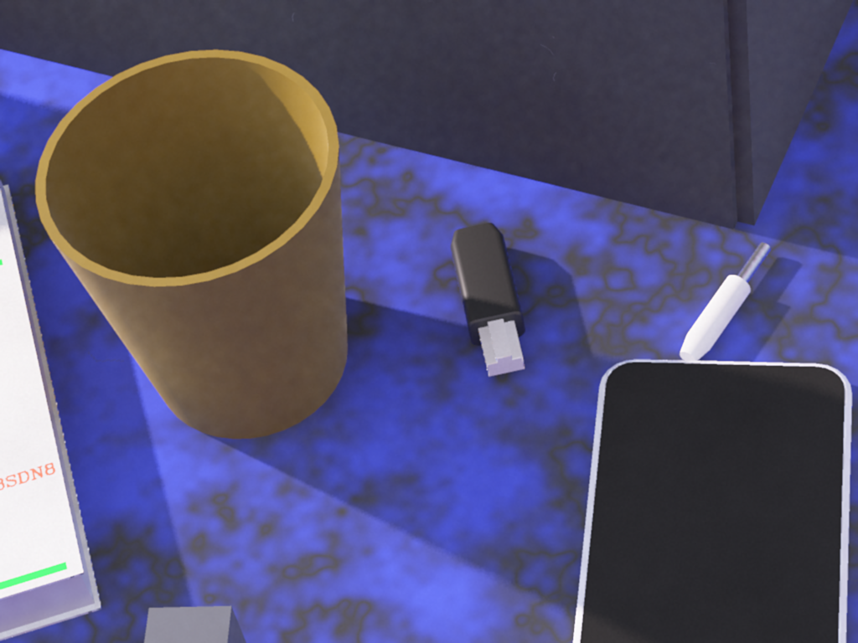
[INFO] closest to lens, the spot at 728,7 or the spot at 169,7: the spot at 728,7
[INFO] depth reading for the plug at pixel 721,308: 72.9 cm
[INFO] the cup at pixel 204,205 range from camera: 74.1 cm
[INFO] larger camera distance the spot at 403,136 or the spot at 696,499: the spot at 403,136
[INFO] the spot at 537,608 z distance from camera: 68.3 cm
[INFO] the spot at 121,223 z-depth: 72.3 cm
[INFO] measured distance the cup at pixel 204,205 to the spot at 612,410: 14.7 cm
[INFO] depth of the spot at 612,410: 71.1 cm
